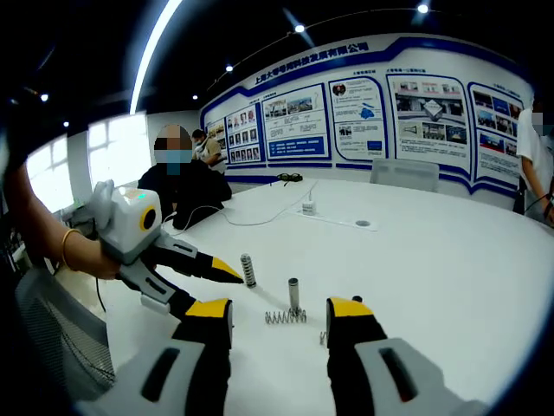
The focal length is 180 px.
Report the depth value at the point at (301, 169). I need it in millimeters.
2642 millimeters
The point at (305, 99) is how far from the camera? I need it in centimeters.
216.2 centimeters
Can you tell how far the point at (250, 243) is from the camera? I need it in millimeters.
417 millimeters
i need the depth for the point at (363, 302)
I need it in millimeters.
214 millimeters
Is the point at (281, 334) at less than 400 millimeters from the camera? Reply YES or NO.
YES
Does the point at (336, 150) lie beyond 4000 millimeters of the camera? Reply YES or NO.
NO
